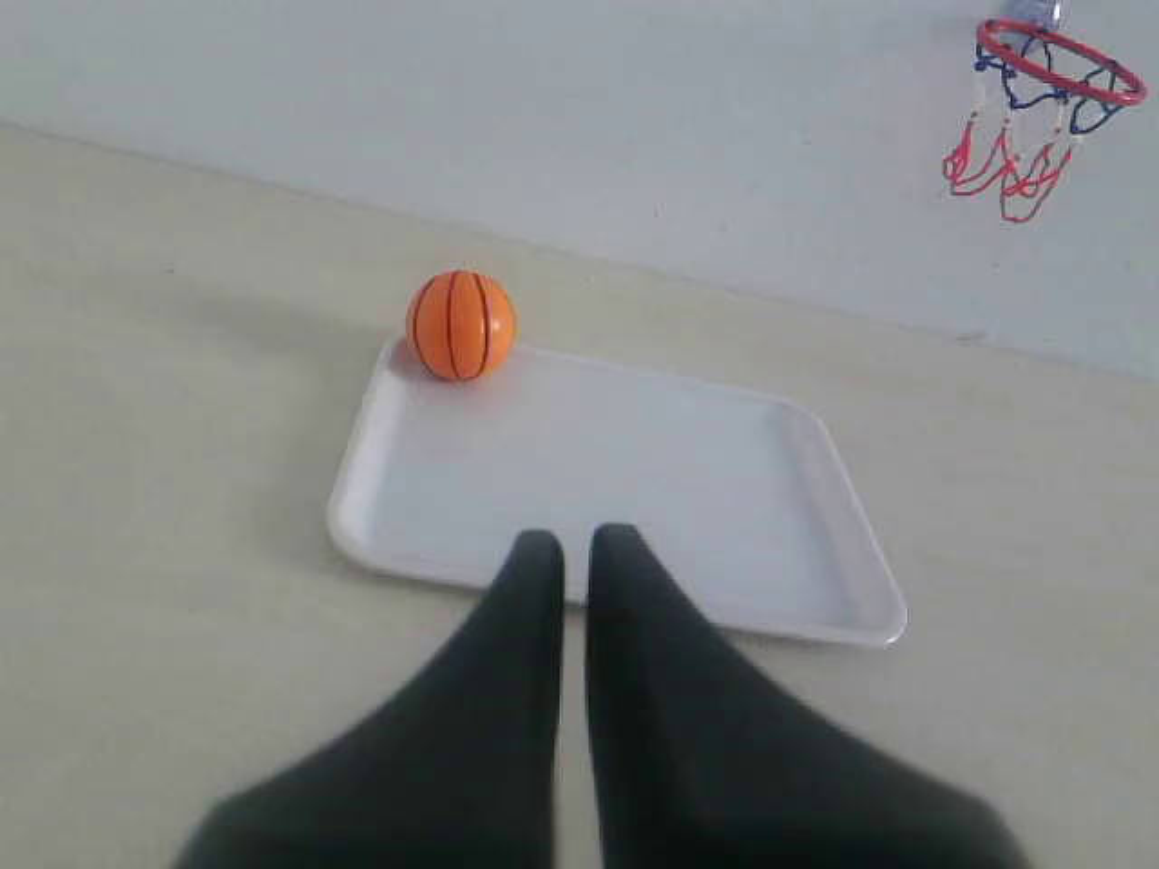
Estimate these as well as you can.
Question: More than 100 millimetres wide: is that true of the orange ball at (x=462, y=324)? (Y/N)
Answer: N

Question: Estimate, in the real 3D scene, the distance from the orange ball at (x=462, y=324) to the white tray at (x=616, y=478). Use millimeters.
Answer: They're about 115 millimetres apart.

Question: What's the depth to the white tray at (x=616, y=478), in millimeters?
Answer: About 454 millimetres from the camera.

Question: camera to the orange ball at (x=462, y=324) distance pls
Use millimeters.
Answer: Around 471 millimetres.

